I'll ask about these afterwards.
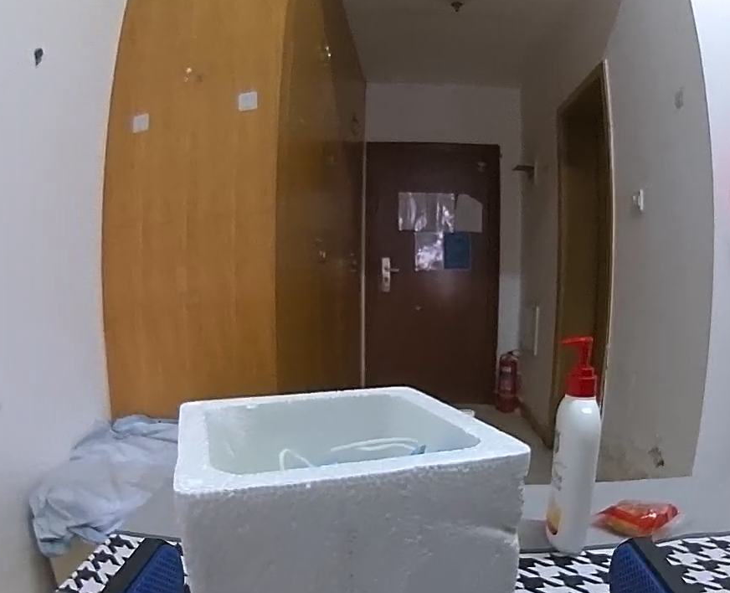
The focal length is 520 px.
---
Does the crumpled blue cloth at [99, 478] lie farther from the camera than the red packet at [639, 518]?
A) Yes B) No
A
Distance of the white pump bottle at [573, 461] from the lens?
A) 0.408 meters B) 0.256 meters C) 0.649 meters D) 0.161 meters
A
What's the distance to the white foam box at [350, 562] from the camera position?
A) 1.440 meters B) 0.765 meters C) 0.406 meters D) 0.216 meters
D
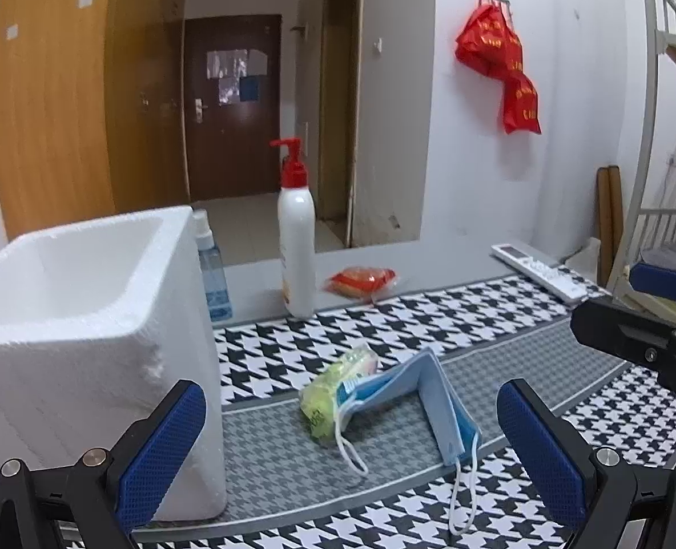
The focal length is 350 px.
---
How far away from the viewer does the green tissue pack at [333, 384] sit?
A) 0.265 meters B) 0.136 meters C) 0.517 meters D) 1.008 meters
A
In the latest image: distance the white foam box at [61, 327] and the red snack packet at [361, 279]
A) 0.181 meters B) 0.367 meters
B
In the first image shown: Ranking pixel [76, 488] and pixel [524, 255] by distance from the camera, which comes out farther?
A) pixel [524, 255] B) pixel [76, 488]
A
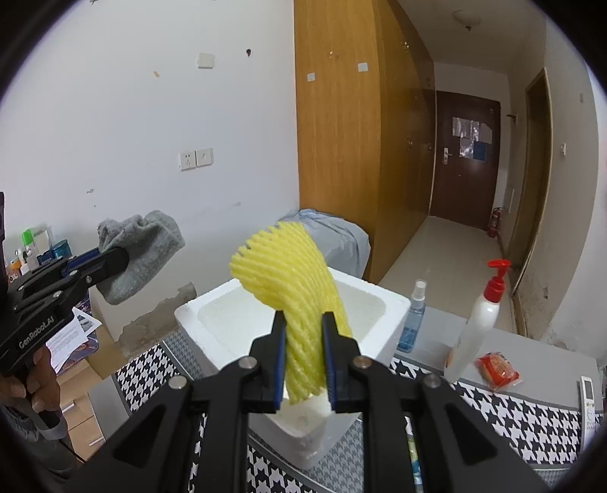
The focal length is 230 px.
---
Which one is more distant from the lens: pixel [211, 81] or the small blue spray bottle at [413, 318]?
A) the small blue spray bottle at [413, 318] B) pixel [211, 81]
B
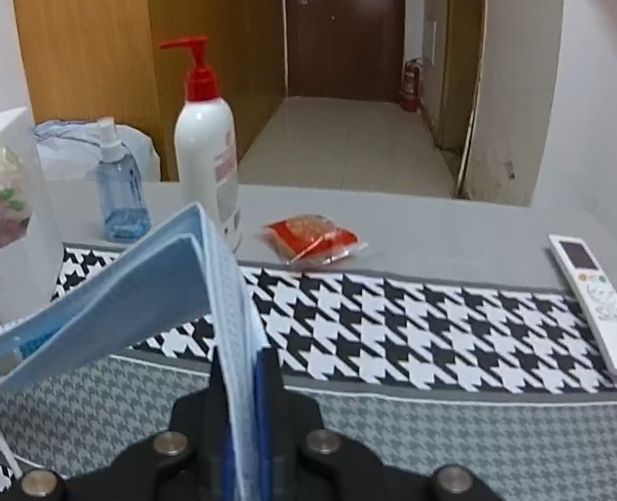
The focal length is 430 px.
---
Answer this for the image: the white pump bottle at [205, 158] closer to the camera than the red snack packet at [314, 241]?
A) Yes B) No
A
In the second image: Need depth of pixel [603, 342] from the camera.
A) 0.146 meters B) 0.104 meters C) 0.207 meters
B
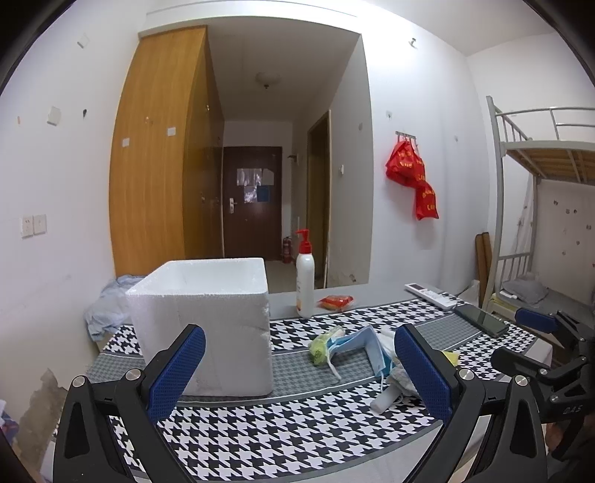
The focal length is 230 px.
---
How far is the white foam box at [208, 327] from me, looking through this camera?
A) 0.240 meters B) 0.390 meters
A
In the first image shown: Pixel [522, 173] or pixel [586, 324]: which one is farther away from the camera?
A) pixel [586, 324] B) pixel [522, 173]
B
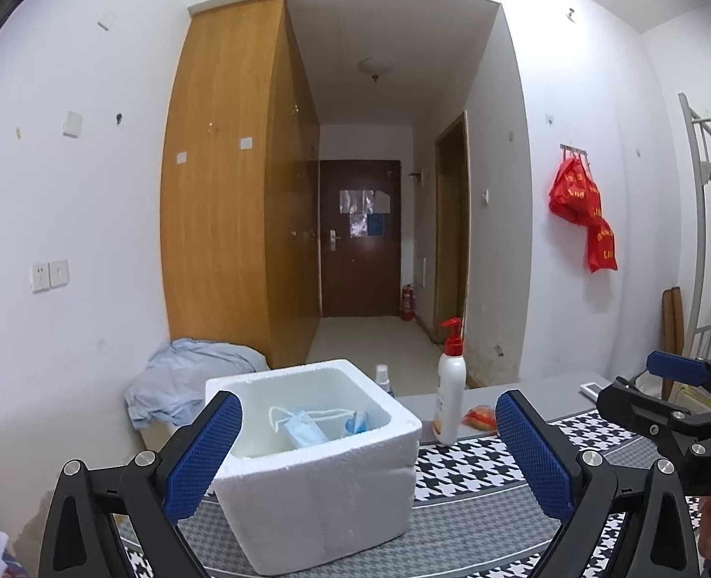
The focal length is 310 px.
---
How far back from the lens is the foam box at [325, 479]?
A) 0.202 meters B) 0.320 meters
A
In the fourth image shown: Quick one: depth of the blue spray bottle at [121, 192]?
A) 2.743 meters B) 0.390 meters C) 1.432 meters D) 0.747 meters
B
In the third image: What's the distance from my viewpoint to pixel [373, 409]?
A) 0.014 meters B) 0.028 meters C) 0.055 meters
C
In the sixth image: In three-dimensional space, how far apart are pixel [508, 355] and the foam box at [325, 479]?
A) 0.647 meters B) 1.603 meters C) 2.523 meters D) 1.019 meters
B
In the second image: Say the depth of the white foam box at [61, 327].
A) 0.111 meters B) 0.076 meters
A
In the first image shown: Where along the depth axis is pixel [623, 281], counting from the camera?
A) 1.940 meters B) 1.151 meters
A
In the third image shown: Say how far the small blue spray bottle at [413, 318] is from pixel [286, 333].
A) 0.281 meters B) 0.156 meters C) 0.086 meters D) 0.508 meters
A
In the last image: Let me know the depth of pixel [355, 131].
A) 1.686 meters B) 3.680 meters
B
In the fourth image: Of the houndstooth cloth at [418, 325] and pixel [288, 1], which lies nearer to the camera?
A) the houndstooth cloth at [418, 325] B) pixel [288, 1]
A
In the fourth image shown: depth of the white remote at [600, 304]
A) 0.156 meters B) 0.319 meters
B
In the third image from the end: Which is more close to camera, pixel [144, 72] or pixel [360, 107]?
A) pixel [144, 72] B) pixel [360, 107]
A
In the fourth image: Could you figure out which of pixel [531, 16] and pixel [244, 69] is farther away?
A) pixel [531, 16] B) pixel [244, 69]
B
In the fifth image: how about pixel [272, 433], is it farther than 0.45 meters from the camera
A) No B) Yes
A
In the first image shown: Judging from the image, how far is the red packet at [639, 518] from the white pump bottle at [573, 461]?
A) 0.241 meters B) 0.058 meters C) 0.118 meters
C
